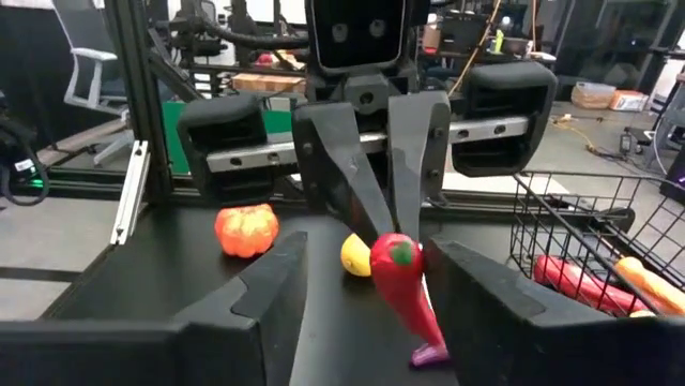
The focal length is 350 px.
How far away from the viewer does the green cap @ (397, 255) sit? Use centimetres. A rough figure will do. Estimated at 10 centimetres.
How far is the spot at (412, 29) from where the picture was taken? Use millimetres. Approximately 173 millimetres.
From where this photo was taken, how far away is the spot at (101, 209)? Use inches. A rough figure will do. Maybe 21 inches.
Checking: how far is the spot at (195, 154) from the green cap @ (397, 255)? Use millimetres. approx 121 millimetres
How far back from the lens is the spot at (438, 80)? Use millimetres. 3941 millimetres.
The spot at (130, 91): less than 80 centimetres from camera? Yes
